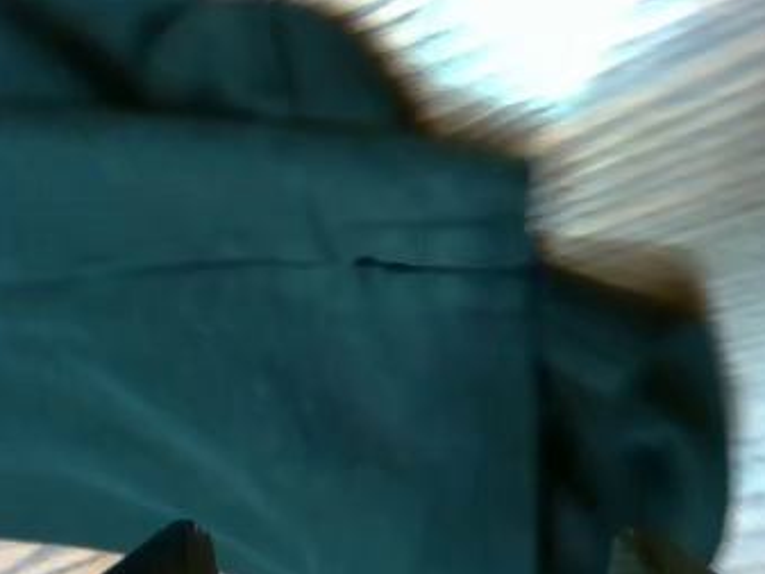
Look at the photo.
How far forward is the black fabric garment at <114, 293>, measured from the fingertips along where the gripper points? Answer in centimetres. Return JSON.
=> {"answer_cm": 11.5}
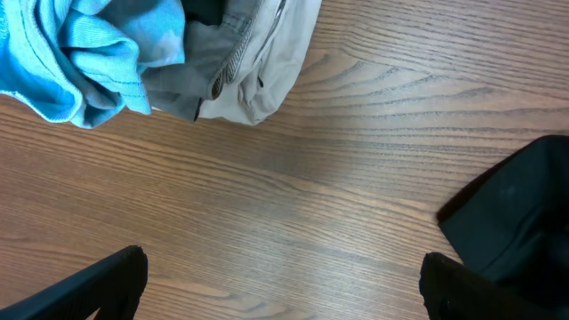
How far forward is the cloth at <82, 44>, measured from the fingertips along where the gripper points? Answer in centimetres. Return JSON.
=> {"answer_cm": 6.4}
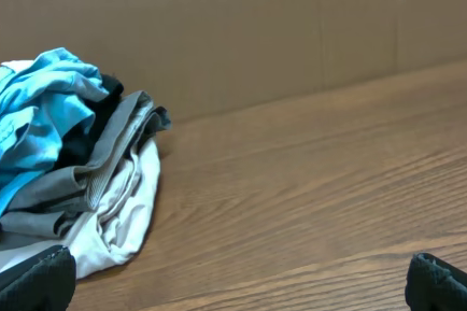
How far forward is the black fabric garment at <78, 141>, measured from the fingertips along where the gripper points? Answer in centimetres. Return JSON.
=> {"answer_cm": 24.9}
